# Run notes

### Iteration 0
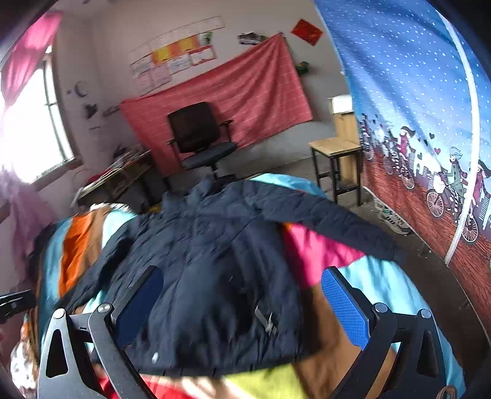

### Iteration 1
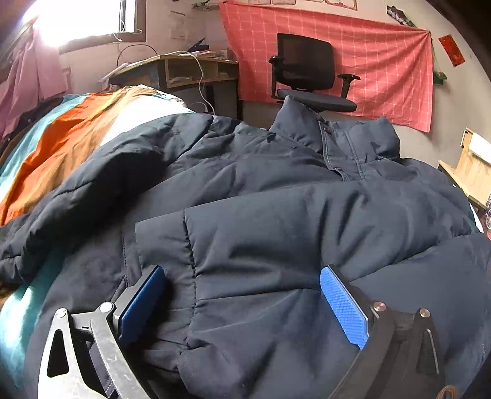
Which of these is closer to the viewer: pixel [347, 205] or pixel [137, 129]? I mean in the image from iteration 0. Pixel [347, 205] is closer.
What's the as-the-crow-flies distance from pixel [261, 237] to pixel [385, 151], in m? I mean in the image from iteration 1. Roughly 0.28 m.
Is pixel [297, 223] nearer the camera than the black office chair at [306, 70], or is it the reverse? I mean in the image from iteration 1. Pixel [297, 223], it seems.
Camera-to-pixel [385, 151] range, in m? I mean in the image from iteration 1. It's 0.24 m away.
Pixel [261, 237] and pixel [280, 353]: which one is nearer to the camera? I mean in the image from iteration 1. pixel [280, 353]
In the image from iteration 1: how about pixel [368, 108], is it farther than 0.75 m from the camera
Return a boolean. True
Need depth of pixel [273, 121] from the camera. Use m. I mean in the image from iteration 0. It's about 1.84 m away.
